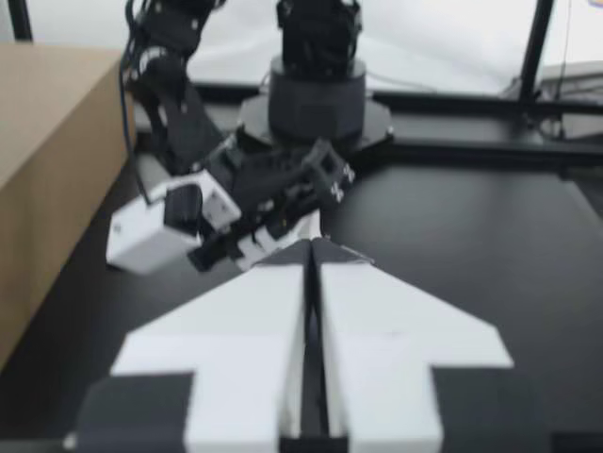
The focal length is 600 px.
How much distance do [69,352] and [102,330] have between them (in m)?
0.03

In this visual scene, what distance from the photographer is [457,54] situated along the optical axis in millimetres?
949

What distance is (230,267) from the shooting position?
1.821 ft

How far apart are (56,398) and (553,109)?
0.76 metres

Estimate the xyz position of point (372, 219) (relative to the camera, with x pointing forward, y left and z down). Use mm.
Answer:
(637, -55, -4)

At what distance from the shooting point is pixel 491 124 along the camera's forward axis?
85.0 cm

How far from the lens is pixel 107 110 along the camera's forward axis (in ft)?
2.09

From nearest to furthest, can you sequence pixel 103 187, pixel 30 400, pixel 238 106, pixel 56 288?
pixel 30 400, pixel 56 288, pixel 103 187, pixel 238 106

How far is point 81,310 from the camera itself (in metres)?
0.50

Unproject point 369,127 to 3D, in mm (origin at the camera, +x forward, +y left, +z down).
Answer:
(769, -63, -122)

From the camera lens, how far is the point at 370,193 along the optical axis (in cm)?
68.0

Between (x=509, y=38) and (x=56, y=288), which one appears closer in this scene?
(x=56, y=288)

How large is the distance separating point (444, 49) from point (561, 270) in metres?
0.50

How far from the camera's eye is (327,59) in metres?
0.68

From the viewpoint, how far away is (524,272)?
0.57 m

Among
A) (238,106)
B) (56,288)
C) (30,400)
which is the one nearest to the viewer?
(30,400)

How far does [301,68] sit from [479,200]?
0.26m

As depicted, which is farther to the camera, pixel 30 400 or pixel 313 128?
pixel 313 128

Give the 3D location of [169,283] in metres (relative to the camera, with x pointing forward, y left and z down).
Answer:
(0.534, 0.134, 0.054)

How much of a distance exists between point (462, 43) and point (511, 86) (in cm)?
10.2

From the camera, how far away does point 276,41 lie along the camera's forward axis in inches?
42.30

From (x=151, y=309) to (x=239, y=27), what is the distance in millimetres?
674

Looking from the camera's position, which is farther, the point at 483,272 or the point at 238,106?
the point at 238,106
